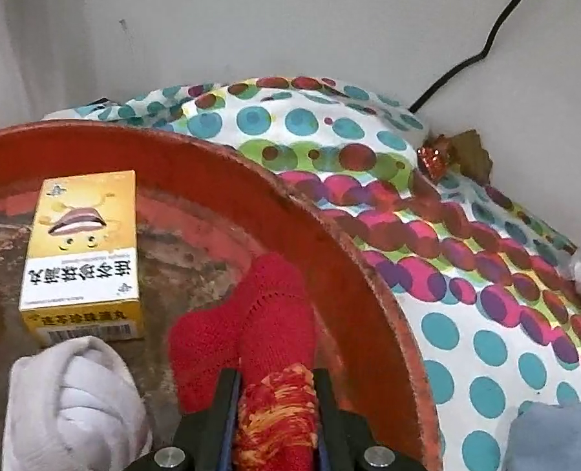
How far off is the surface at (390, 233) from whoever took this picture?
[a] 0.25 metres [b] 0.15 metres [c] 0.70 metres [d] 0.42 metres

a

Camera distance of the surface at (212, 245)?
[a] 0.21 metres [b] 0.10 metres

a

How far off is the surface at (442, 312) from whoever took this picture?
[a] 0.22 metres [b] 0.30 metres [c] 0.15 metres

a

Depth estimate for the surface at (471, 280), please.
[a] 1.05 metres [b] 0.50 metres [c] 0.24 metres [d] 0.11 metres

c

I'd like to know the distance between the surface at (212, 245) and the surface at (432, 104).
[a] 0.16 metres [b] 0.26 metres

b

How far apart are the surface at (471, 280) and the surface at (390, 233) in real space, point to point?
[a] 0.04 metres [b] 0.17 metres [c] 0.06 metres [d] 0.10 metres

c

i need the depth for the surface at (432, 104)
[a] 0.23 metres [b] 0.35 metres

b

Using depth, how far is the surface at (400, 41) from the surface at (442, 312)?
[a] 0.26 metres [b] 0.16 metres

a

